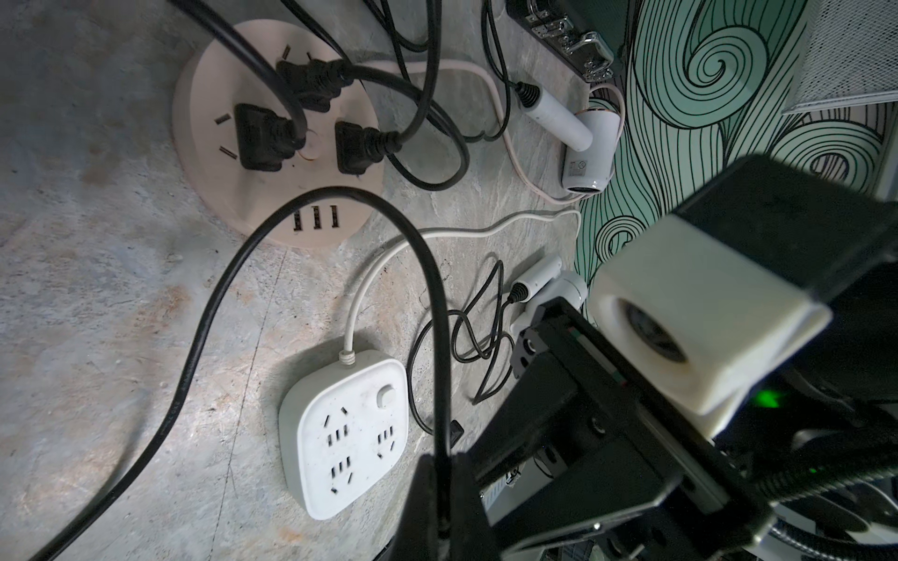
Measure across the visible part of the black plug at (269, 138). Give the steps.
Real size ≈ 2.9 cm
Edges: (269, 109), (269, 171)
Size in the image = 171 − 109 = 62 px
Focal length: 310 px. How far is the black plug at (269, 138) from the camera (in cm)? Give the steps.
Distance from the camera = focal length × real size / size in the image = 310 × 2.9 / 62 = 14.5 cm
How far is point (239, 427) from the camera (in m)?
0.197
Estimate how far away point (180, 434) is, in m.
0.173
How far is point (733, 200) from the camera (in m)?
0.066
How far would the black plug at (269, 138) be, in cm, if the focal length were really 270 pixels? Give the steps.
Distance from the camera = focal length × real size / size in the image = 270 × 2.9 / 62 = 12.6 cm
